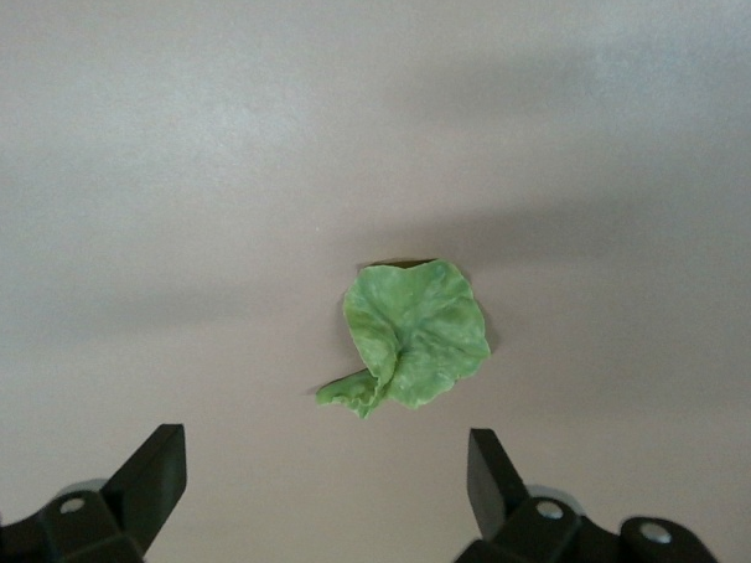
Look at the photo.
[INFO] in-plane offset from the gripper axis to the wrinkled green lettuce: right by 4.9 centimetres, then up by 1.4 centimetres
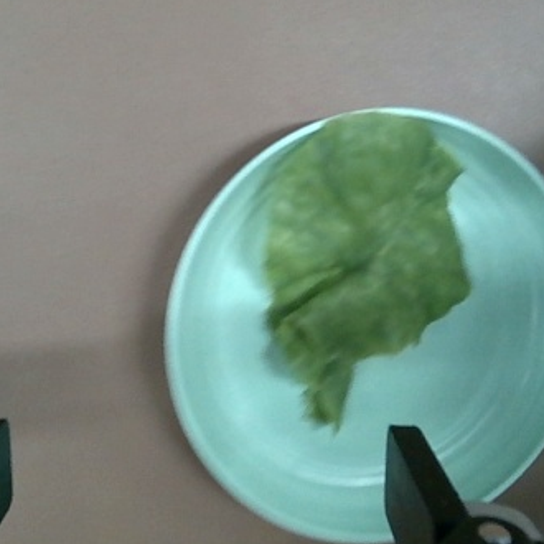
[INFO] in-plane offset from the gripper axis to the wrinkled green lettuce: right by 6.6 centimetres, then up by 2.8 centimetres
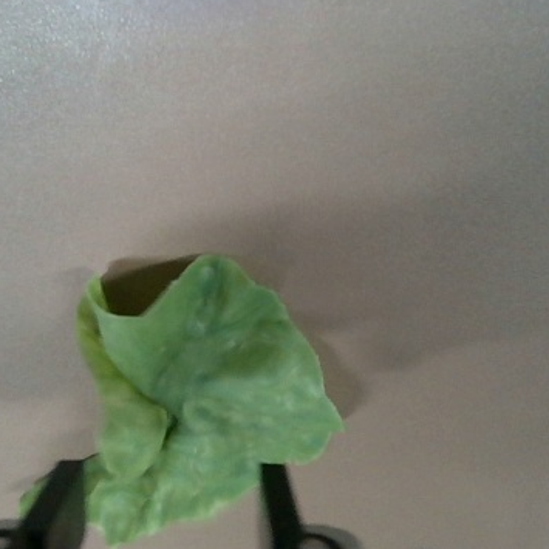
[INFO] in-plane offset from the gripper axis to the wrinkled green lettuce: right by 1.0 centimetres, then up by 3.0 centimetres
